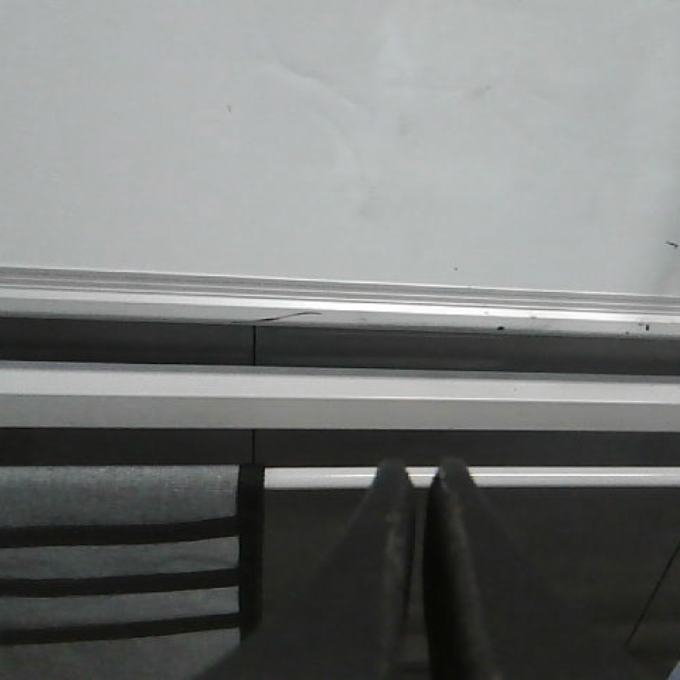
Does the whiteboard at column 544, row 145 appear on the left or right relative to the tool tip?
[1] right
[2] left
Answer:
1
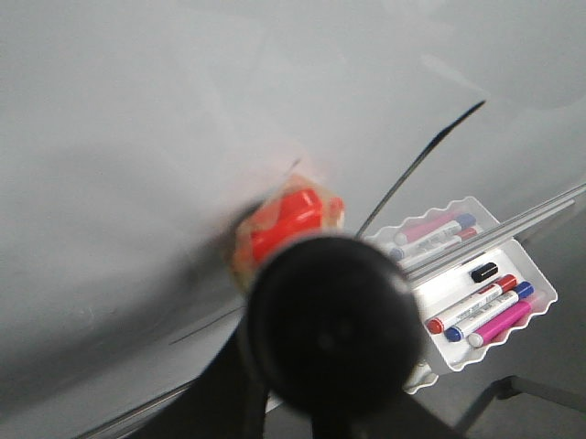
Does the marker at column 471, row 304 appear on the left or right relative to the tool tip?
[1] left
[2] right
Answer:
2
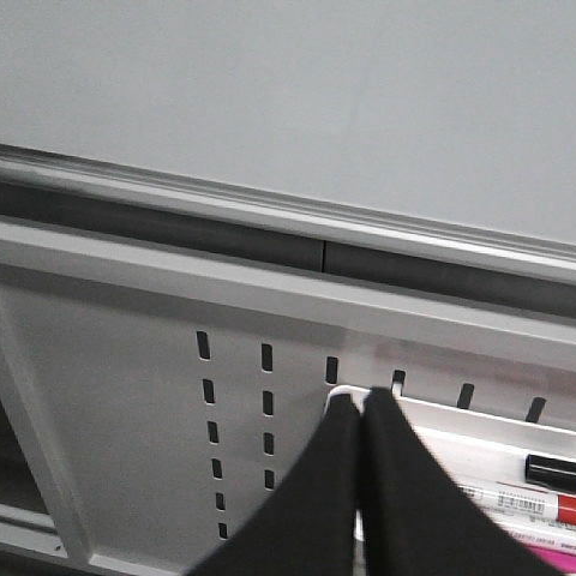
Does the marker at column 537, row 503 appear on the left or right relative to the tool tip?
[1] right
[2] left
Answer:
1
